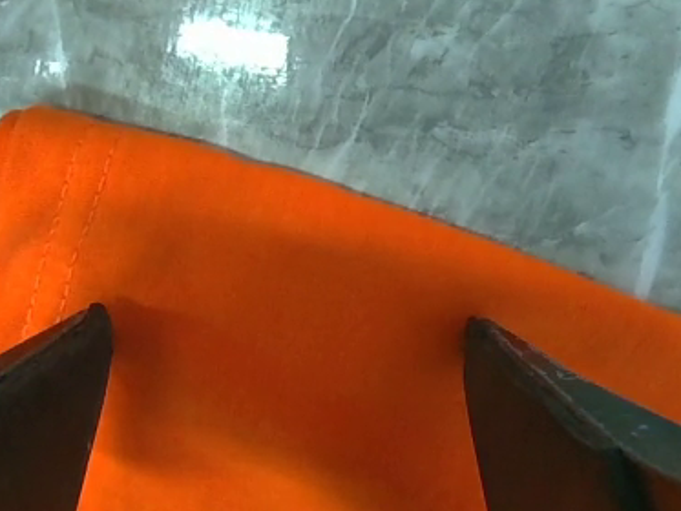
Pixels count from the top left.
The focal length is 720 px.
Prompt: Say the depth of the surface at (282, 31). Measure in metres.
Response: The surface at (282, 31) sits about 0.141 m away.

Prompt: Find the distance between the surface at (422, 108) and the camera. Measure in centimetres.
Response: It's about 14.4 cm away.

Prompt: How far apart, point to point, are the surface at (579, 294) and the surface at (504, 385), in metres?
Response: About 0.038 m apart.

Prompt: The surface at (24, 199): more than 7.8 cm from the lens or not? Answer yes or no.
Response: Yes.

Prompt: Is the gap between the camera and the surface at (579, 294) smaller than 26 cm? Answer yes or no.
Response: Yes.

